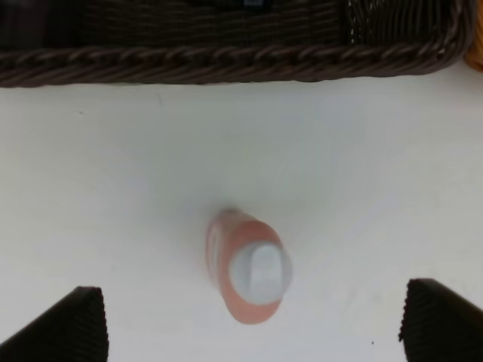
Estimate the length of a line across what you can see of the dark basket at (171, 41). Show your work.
Physical size ≈ 22.0 cm
Edges: (79, 43), (472, 36)
Size in the image = sqrt((472 - 79)^2 + (43 - 36)^2) = 393 px
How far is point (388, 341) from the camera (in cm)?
32.1
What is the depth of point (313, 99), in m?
0.317
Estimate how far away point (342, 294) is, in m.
0.316
